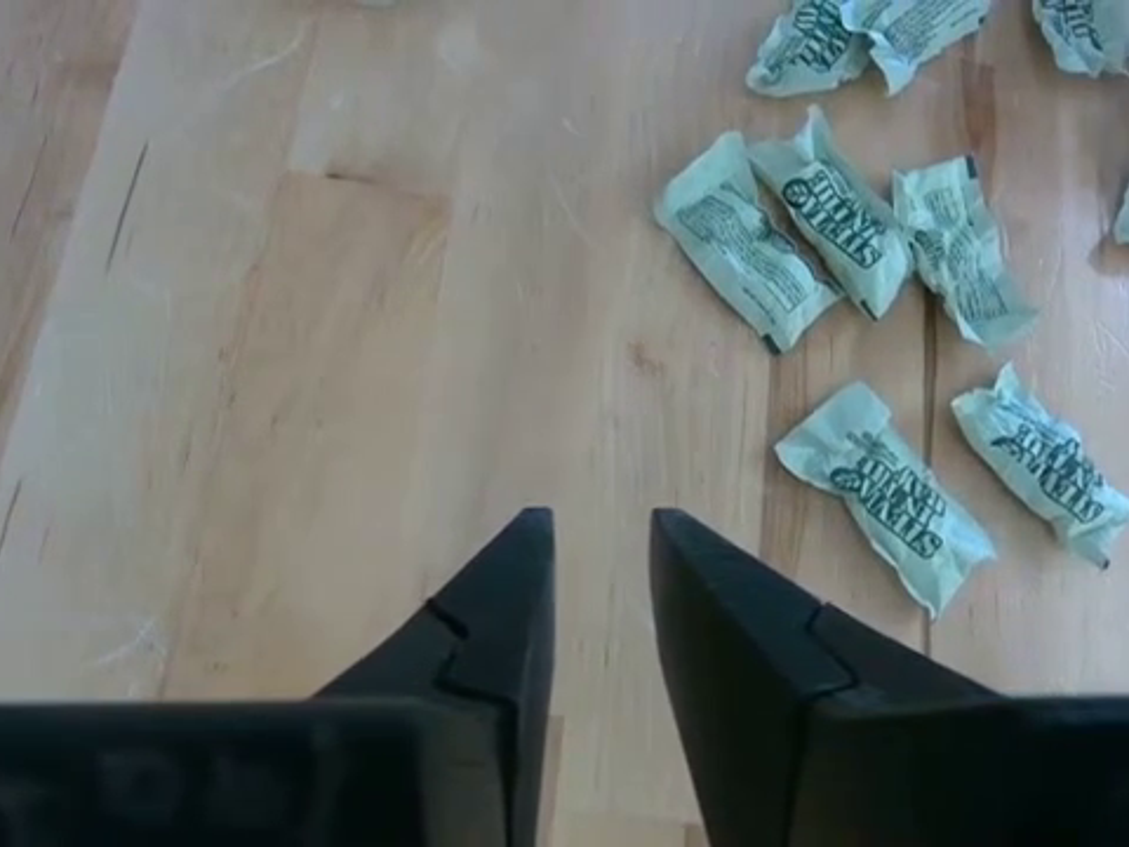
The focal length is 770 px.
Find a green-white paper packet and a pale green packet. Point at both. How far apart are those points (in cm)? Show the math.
Green-white paper packet: pixel (845, 450), depth ≈ 19.3 cm
Pale green packet: pixel (840, 212), depth ≈ 20.5 cm
Offset in the image plane ≈ 6.3 cm
Depth offset = 20.5 − 19.3 = 1.2 cm
Distance = √(offset in the image plane² + depth offset²) = √(6.3² + 1.2²) = 6.4 cm
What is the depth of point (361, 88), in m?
0.203
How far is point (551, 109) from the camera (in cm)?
20.8
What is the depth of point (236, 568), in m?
0.172
